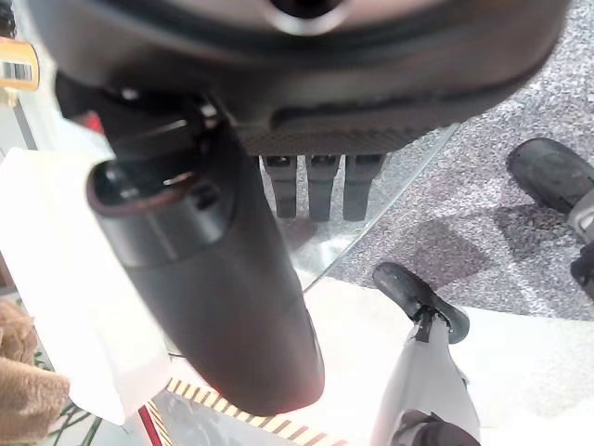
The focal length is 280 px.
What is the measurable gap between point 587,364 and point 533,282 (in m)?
0.175

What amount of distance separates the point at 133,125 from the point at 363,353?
2.388 feet

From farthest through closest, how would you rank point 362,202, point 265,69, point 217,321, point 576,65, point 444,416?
point 576,65 > point 444,416 > point 362,202 > point 217,321 > point 265,69

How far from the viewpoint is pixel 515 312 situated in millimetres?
510

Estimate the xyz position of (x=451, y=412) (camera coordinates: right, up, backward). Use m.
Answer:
(0.167, -0.193, -0.298)

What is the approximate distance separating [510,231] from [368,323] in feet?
1.109

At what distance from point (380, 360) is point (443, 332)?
210mm

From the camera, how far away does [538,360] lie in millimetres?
512

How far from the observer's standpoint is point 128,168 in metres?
0.057

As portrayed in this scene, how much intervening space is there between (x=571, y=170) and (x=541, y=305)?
236 mm

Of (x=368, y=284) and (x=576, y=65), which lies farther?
(x=368, y=284)

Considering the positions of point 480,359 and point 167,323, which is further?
point 480,359

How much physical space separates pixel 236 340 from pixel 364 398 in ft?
2.501

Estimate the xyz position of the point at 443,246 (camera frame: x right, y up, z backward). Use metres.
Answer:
(0.285, -0.031, -0.538)

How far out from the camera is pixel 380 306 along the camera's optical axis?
0.626 metres

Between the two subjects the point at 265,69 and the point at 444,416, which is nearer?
the point at 265,69

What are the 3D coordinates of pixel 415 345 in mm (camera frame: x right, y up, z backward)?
(189, -178, -438)

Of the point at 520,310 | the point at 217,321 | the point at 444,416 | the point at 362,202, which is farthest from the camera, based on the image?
the point at 520,310

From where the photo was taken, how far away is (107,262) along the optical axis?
1.174 feet

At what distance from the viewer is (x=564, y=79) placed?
1.320ft

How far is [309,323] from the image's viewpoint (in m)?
0.102

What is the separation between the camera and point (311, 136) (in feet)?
0.234

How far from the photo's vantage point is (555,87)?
0.410 m
